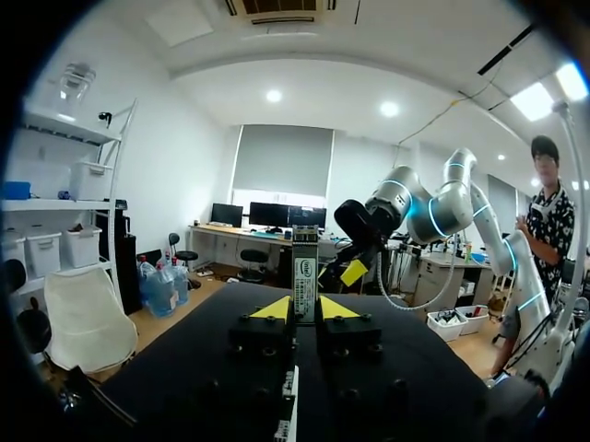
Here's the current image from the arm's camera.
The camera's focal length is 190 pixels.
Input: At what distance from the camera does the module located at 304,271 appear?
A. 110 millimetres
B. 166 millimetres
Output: A
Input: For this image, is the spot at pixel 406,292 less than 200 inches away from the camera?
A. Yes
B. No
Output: A
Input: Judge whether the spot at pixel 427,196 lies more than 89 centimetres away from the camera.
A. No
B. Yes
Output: A
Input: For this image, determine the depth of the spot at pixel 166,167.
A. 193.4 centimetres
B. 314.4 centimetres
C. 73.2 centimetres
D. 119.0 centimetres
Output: A
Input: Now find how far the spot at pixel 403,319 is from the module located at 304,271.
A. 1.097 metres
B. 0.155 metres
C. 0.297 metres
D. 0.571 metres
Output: D
